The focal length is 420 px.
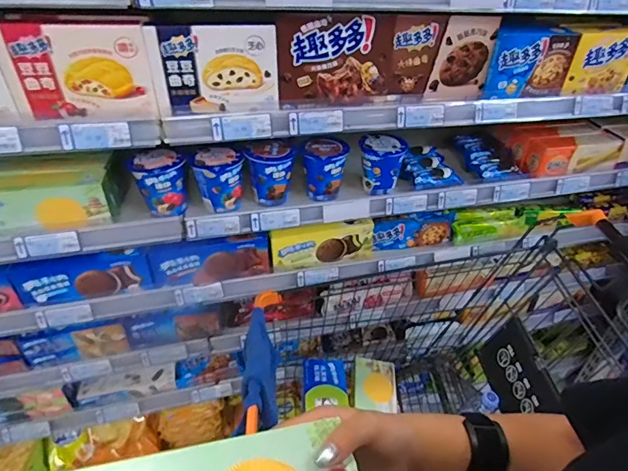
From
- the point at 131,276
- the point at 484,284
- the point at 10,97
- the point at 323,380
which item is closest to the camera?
the point at 10,97

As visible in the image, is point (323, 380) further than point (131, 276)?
Yes

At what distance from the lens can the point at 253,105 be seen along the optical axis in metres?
0.705

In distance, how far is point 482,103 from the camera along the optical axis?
0.757 m

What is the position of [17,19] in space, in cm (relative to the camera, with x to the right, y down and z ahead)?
(-41.0, -30.4, 60.7)

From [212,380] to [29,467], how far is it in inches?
20.65

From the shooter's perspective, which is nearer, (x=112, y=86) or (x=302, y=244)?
(x=112, y=86)

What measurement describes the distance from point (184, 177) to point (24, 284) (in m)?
0.355

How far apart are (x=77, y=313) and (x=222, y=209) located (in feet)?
1.166

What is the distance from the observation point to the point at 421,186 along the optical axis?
889 mm

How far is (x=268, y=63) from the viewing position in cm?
66.6

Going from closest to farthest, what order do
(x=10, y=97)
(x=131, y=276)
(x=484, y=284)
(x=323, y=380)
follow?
(x=10, y=97)
(x=131, y=276)
(x=323, y=380)
(x=484, y=284)

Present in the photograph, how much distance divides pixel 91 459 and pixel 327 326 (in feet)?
2.364

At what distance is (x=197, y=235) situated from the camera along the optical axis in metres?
0.819

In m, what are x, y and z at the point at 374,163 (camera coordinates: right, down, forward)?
(0.125, -0.148, 0.836)

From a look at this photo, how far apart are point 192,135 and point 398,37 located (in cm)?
37.9

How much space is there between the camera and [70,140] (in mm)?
660

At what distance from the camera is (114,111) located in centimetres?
67.1

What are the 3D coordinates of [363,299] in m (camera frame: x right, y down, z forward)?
(0.128, 0.156, 1.081)

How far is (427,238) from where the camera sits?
1022mm

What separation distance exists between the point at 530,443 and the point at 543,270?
899 millimetres

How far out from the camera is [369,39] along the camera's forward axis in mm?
674

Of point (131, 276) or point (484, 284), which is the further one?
point (484, 284)
